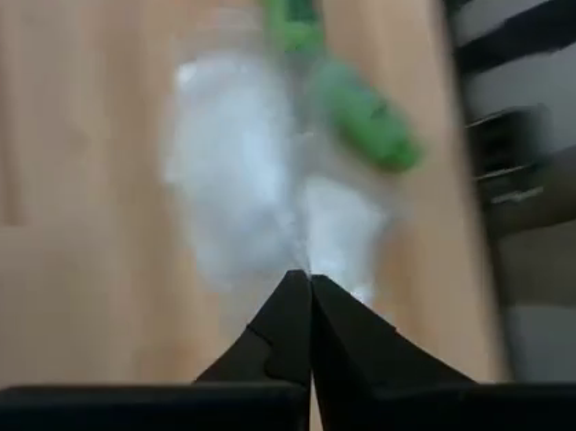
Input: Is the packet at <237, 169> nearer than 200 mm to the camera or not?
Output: No
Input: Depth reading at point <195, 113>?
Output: 262 mm
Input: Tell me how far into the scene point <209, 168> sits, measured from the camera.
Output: 271 mm
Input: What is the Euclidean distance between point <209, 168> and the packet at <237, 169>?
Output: 17 mm
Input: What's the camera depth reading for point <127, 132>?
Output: 264 mm
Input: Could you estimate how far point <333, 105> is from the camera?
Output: 297 mm
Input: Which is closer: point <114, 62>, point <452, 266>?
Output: Point <114, 62>
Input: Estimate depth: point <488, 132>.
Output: 342 mm
